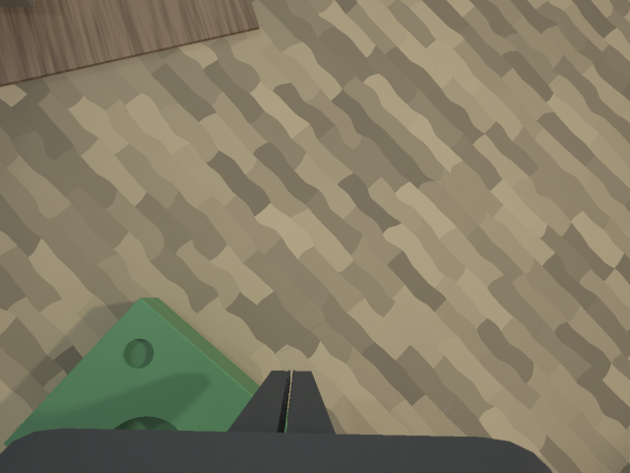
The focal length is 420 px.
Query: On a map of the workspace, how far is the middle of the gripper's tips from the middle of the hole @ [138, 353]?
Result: 0.069 m.
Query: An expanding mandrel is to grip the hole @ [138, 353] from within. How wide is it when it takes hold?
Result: 0.014 m.
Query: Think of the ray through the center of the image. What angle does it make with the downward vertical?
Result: 11°.
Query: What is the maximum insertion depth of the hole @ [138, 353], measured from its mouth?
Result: 0.005 m.
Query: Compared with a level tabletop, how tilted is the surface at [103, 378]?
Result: 0°.
